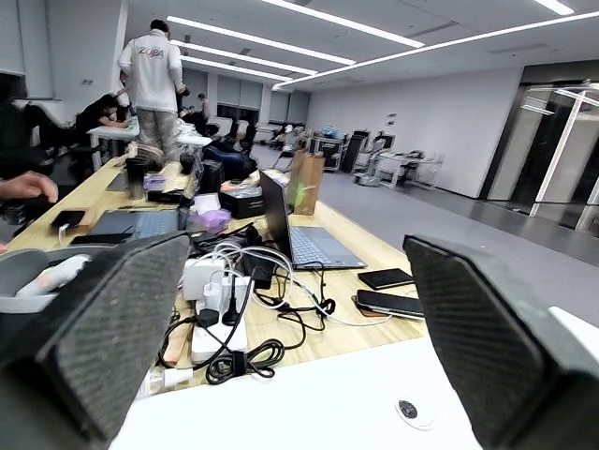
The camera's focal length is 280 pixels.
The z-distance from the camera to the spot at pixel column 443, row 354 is 7.5 cm.
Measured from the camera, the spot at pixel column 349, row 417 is 40.2 cm away.
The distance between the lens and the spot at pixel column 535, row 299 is 5.7 cm.
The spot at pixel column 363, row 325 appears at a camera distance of 60.9 cm.
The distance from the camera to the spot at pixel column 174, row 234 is 8.6 cm.
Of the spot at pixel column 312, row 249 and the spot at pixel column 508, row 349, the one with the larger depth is the spot at pixel column 312, row 249.
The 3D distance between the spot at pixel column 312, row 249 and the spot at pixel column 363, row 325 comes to 35.7 cm.
